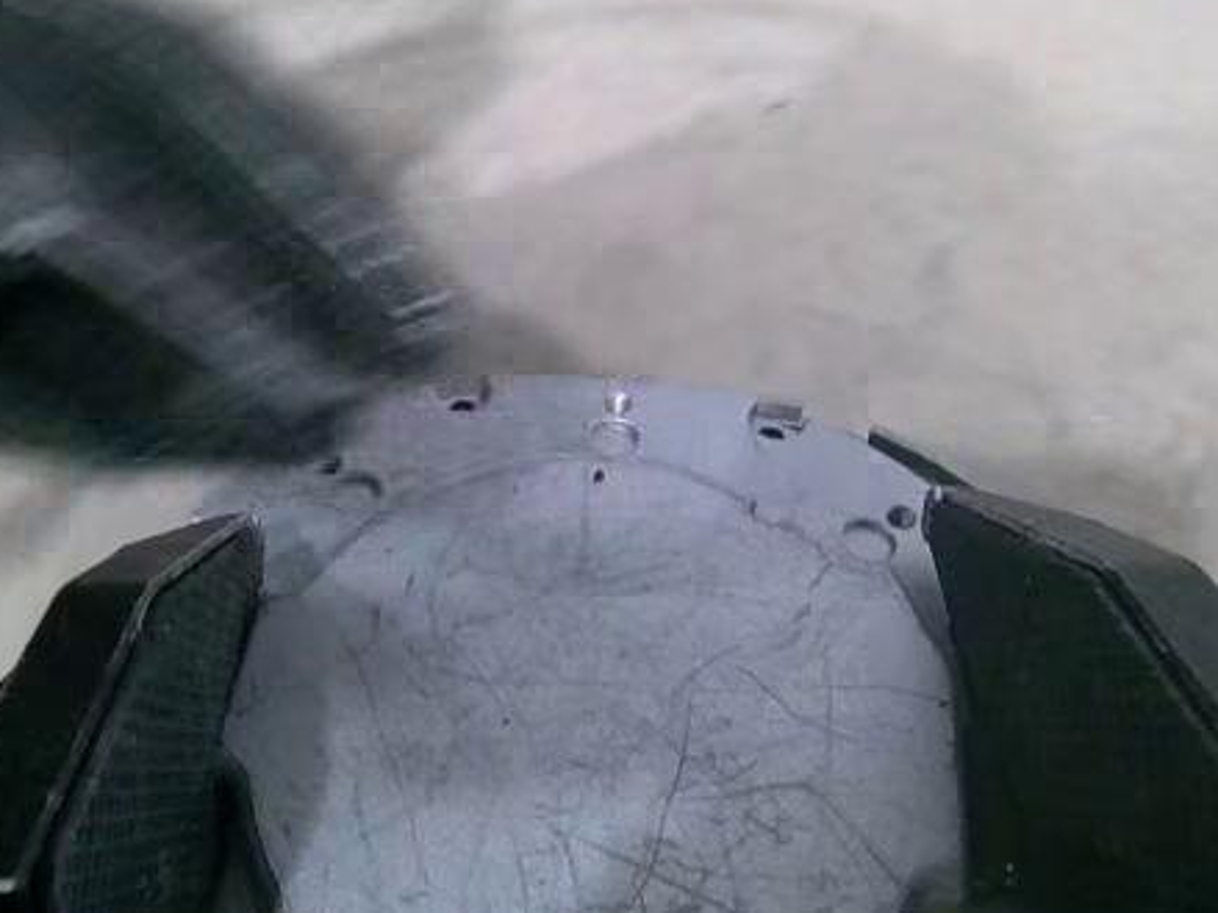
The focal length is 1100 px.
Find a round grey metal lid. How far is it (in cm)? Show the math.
Location: (589, 720)
Opposite edges: (231, 749), (953, 749)
Span in the image = 953 − 231 = 722 px
Physical span ≈ 5.9 cm
Distance from the camera = focal length × physical span ÷ span in the image = 1100 × 5.9 ÷ 722 = 9.0 cm
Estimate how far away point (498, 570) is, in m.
0.10
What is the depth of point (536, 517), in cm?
10.7
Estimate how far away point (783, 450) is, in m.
0.11
